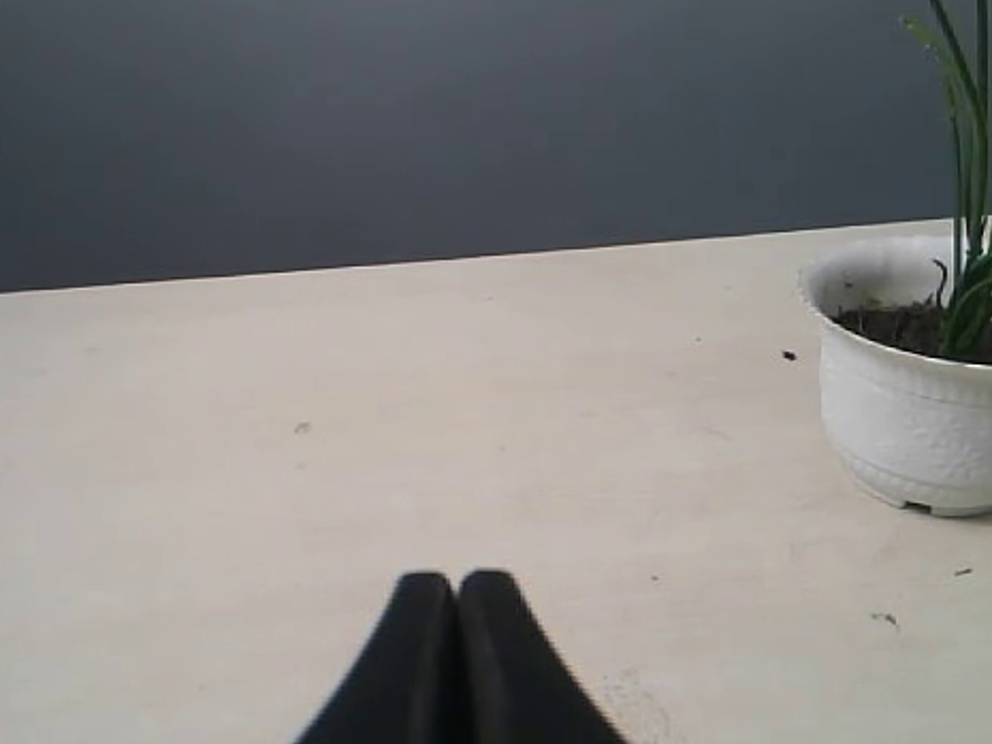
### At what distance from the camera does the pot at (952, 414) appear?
~16.6 inches

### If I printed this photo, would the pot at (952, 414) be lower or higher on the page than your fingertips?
higher

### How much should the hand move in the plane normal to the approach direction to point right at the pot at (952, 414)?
7.9 inches to the right, 3.6 inches down

